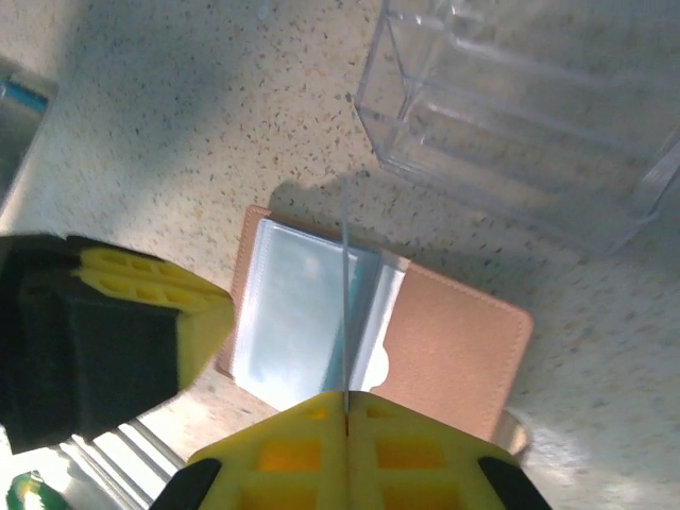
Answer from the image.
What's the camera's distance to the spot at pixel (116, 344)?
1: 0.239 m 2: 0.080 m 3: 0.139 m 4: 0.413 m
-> 3
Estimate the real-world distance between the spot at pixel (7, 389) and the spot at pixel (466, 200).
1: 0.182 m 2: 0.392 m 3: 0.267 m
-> 1
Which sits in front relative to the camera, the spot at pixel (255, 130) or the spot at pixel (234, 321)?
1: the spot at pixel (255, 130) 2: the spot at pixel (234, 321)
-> 2
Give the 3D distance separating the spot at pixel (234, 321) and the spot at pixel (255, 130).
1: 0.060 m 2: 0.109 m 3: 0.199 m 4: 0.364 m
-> 2
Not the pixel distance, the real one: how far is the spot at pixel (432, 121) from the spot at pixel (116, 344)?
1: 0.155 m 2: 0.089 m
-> 1
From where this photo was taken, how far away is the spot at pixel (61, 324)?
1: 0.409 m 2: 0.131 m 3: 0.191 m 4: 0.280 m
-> 2
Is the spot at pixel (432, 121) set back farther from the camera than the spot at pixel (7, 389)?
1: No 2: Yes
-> 2
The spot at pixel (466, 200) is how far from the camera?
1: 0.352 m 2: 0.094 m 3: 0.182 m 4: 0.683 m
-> 3
